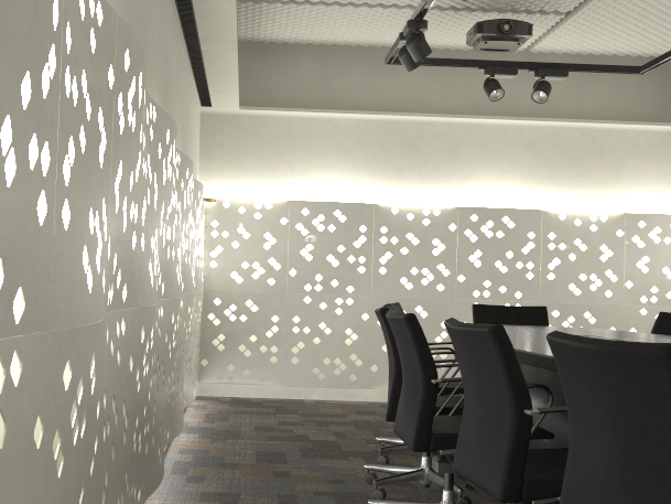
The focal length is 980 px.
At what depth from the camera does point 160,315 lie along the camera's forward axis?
3632 mm

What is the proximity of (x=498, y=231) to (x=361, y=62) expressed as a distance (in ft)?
5.10

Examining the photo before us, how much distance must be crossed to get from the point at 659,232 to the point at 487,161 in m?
1.34

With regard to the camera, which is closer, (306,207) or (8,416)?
(8,416)

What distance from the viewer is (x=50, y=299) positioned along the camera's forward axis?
146cm

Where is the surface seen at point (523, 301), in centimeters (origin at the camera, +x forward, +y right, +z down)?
(702, 132, 35)

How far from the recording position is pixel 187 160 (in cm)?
453

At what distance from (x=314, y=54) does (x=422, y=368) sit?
4.29m

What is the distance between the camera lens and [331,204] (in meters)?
6.88

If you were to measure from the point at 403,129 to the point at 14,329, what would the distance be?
5.96 meters

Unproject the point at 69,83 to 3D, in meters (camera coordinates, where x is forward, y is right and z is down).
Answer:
(1.57, -0.43, -0.28)

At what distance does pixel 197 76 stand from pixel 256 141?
1.36m

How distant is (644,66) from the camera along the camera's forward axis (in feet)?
18.1

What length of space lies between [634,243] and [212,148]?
307 centimetres

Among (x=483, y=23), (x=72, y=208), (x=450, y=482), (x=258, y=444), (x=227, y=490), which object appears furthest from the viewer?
(x=483, y=23)

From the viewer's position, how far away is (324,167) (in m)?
7.04

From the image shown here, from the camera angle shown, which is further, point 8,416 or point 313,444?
point 313,444

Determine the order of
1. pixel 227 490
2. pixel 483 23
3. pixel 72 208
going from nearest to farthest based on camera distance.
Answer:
pixel 72 208
pixel 227 490
pixel 483 23

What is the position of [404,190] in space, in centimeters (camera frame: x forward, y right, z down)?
(709, 50, -44)

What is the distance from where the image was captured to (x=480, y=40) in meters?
5.71

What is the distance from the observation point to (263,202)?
6.87m

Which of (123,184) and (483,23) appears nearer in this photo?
(123,184)

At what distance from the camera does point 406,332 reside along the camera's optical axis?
127 inches
